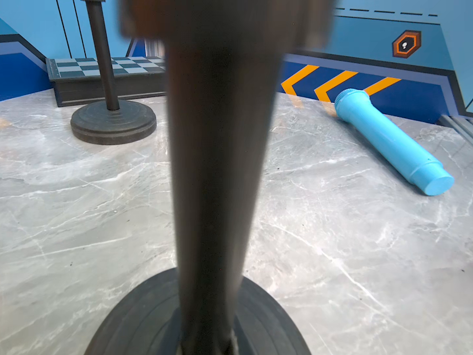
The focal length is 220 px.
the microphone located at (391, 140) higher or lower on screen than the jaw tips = Higher
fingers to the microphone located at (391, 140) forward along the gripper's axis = 21.8 cm
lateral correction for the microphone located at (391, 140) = Right
